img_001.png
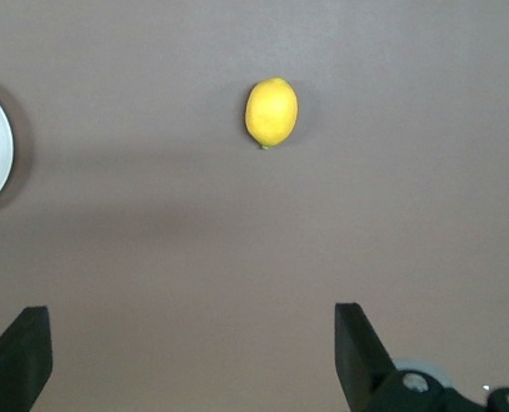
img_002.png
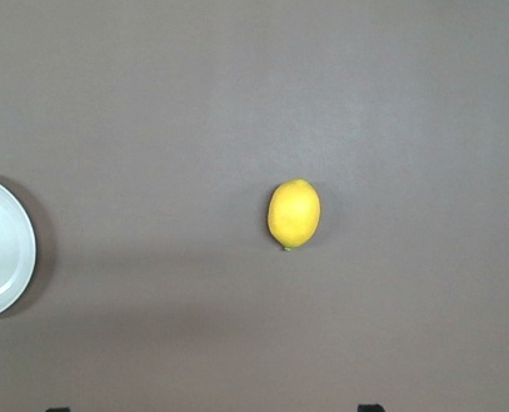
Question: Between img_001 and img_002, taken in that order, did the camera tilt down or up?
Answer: Up.

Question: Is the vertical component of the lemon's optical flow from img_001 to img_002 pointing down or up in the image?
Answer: Down.

